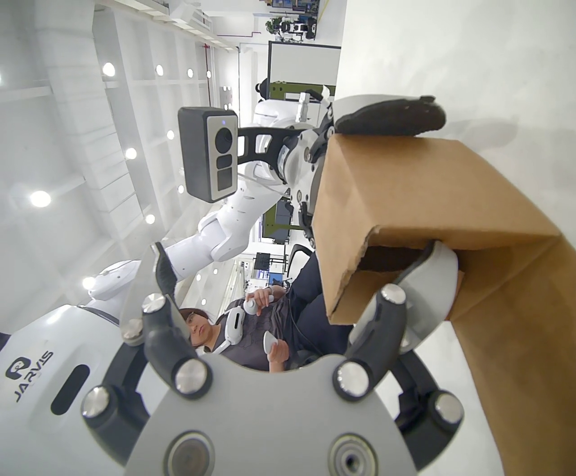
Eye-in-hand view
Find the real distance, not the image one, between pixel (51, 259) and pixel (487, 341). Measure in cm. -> 529.9 cm
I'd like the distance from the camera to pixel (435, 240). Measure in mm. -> 78 mm
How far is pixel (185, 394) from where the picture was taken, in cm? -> 5.2 cm
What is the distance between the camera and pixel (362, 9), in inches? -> 11.5 in
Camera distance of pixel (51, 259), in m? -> 3.500 m
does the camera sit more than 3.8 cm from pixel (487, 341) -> yes
